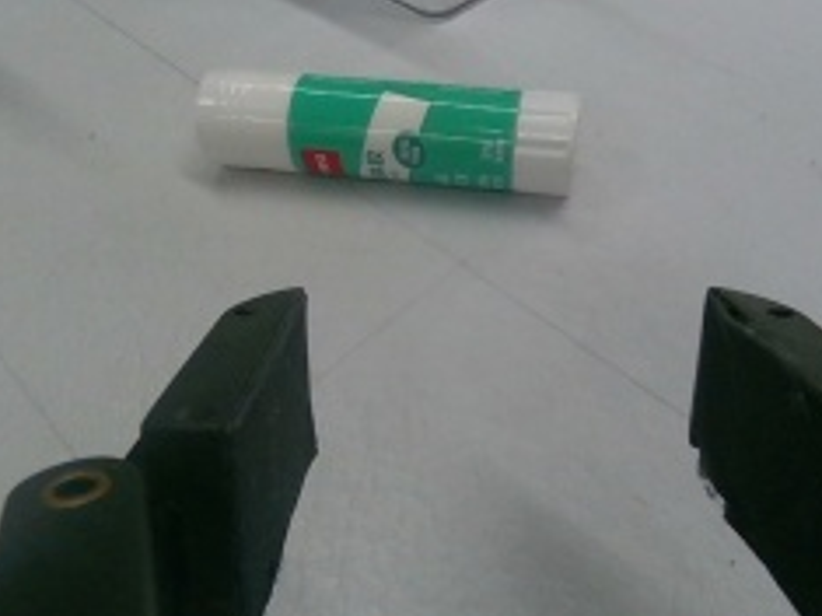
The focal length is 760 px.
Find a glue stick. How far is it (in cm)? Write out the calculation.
Pixel: (424, 134)
Edge pixels: (196, 117), (573, 145)
Span in the image = sqrt((573 - 196)**2 + (145 - 117)**2) = 378 px
Actual span ~ 9.5 cm
Depth = focal length * actual span / span in the image = 760 * 9.5 / 378 = 19.1 cm
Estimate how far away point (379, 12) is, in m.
0.26
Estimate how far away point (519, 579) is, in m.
0.14
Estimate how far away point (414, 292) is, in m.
0.18
